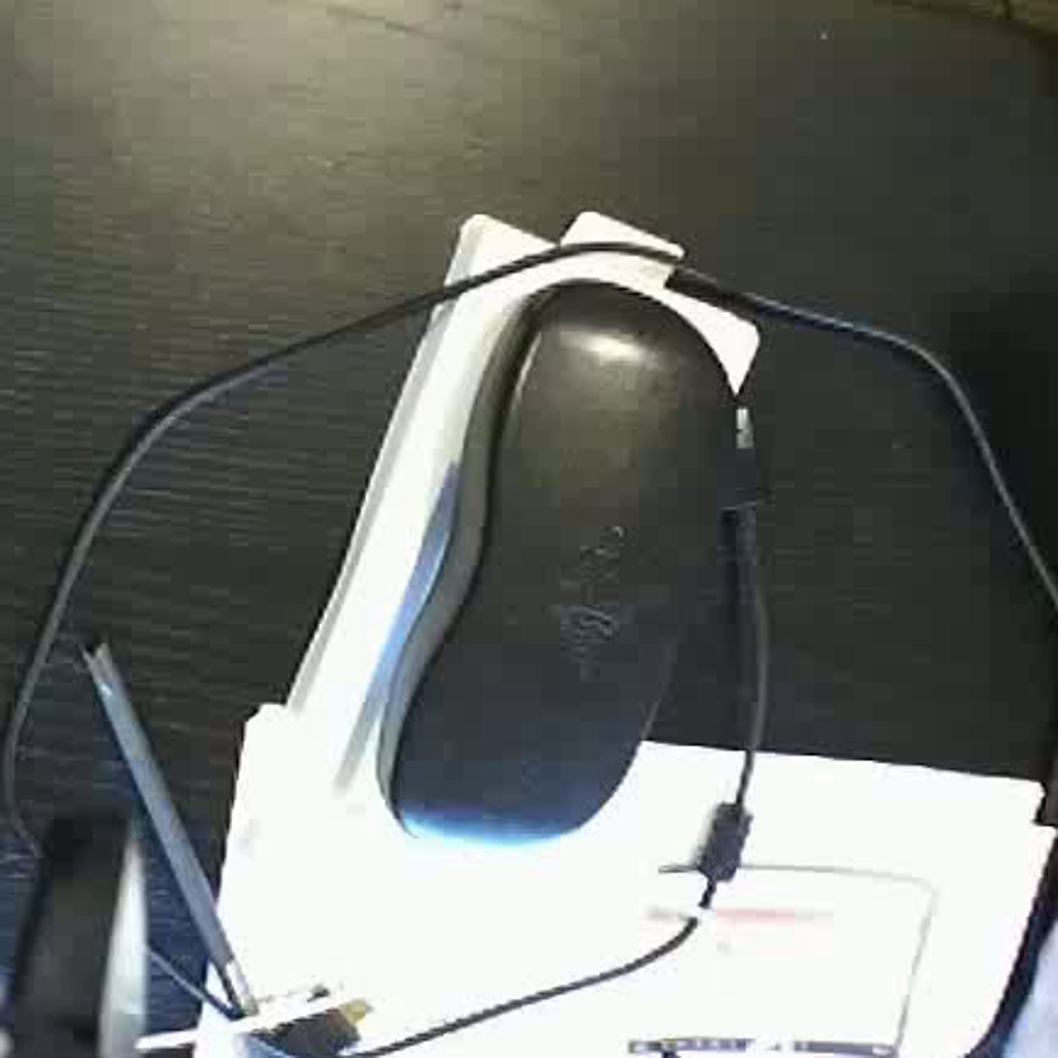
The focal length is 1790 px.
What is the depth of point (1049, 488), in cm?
58.8
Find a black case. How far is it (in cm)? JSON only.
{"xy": [581, 559], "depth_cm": 49.6}
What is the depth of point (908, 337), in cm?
56.1
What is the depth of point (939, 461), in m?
0.577
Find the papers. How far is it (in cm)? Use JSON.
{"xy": [800, 971], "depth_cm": 61.9}
